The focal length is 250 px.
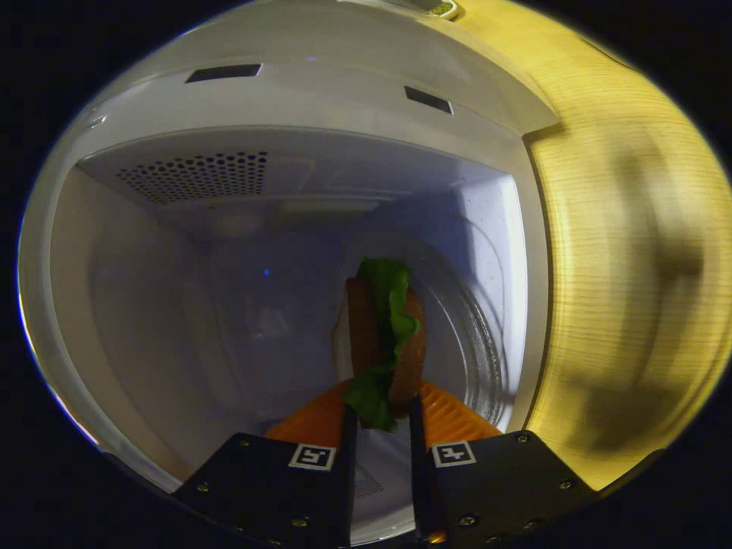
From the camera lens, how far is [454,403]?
0.091 metres

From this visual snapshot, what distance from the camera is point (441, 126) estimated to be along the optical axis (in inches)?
2.72

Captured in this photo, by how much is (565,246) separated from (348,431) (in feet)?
0.558

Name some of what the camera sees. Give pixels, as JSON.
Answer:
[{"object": "pale wood bench", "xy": [635, 259]}, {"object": "microwave oven", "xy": [140, 252]}, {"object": "round glass turntable", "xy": [476, 342]}]

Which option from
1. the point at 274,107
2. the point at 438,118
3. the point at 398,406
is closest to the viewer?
the point at 274,107

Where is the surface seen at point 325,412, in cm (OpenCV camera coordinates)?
(-1.8, 6.8, 8.9)

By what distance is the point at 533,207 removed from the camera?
4.02 inches

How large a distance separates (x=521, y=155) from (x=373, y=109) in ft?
0.294

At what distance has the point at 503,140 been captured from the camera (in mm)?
87

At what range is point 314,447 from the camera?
0.062 metres

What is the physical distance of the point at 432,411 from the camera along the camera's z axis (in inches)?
3.41

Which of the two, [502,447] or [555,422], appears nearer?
[502,447]

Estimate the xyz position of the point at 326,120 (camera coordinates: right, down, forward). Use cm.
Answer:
(-1.2, -4.9, 5.4)

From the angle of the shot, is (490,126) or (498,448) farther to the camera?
(490,126)

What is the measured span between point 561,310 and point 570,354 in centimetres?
3.9

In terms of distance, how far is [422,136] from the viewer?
2.65 inches

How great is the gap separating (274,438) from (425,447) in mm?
56

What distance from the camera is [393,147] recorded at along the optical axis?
69 mm
